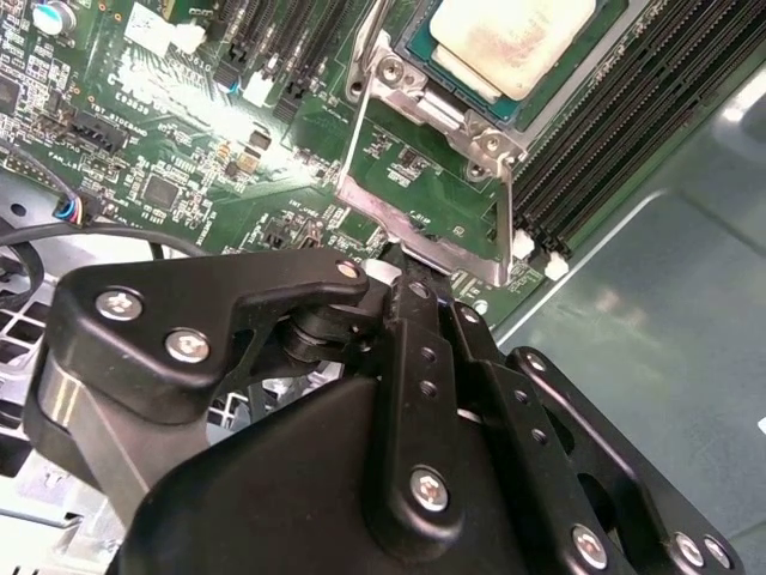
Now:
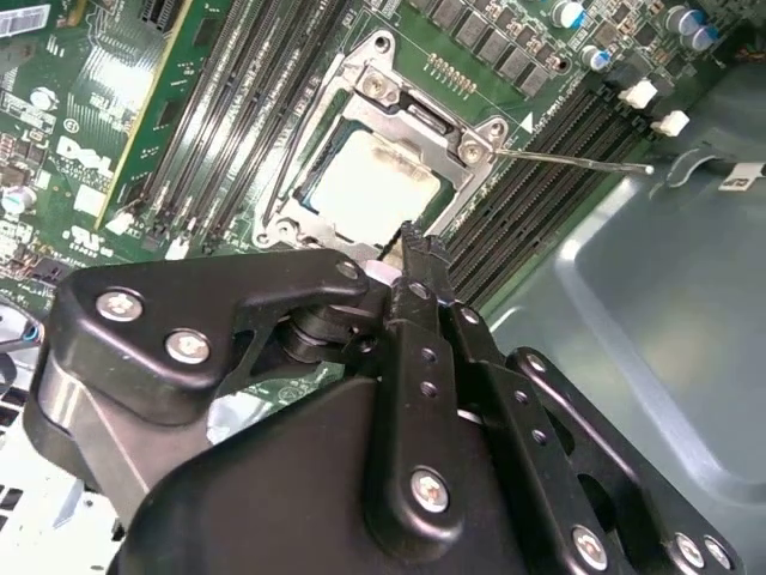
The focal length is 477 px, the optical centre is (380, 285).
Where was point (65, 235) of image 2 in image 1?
[110, 80]
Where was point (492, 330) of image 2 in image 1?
[622, 225]
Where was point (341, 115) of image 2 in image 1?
out of view
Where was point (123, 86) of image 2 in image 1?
out of view
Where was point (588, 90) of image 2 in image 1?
out of view
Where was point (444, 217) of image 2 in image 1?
[584, 67]
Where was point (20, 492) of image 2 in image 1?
hidden
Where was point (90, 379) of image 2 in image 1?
on the gripper
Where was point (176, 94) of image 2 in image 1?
out of view
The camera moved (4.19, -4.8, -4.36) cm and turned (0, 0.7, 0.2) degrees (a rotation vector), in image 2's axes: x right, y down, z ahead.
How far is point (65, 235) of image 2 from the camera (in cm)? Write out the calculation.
In image 1: (110, 80)
Lens distortion: small
With the camera's turn undone = (110, 80) rotated by (0, -0.7, -0.2) degrees = (102, 80)
Disparity in y = 80 - 235 = -155 px
Pixels from centre = 80 - 285 = -205 px
Depth = (focal length * move down - pixels from centre * move ahead) / disparity = (477 * (-4.8) - (-205) * (-4.36)) / (-155) = (-2289.6 - 893.8) / (-155) = -3183.4 / (-155) = 20.5 cm
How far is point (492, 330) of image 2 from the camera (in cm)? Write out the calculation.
In image 1: (622, 225)
Lens distortion: small
With the camera's turn undone = (622, 225) rotated by (0, -0.7, -0.2) degrees = (615, 225)
Disparity in x = 615 - 492 = 123 px
Pixels from centre = 615 - 380 = 235 px
Depth = (focal length * move right - pixels from centre * move ahead) / disparity = (477 * 4.19 - 235 * (-4.36)) / 123 = (1998.63 - (-1024.6)) / 123 = 3023.23 / 123 = 24.6 cm
